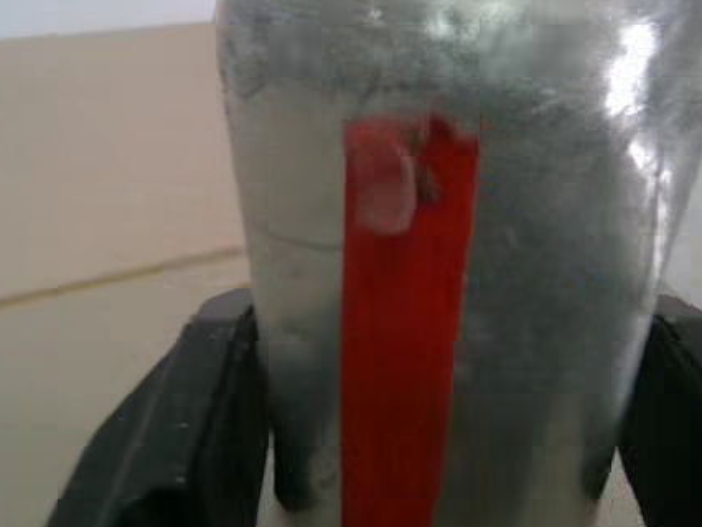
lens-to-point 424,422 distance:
2.5 inches
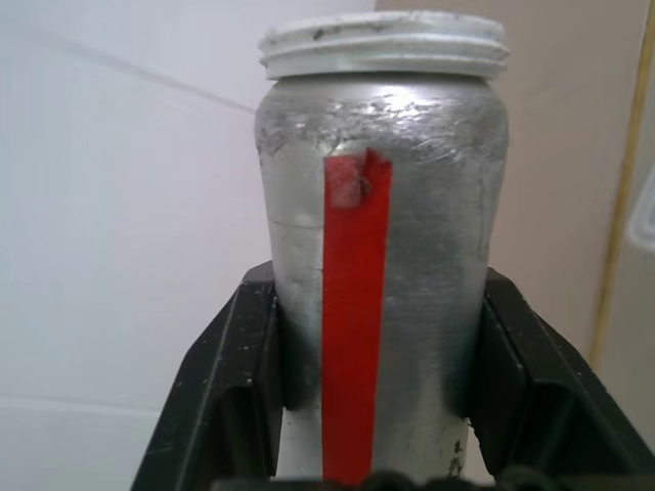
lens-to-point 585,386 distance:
2.3 inches
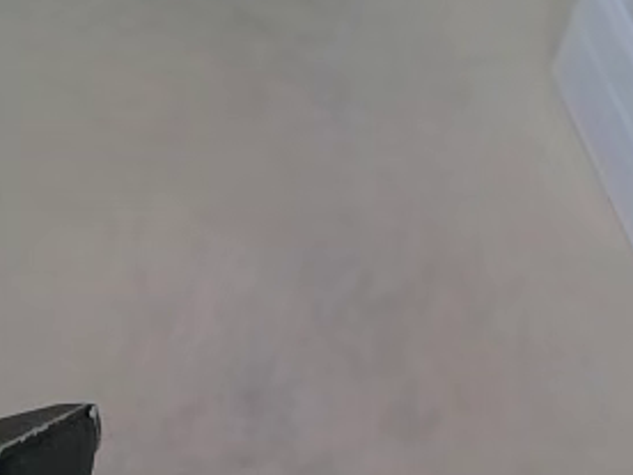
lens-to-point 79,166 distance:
10.6 inches
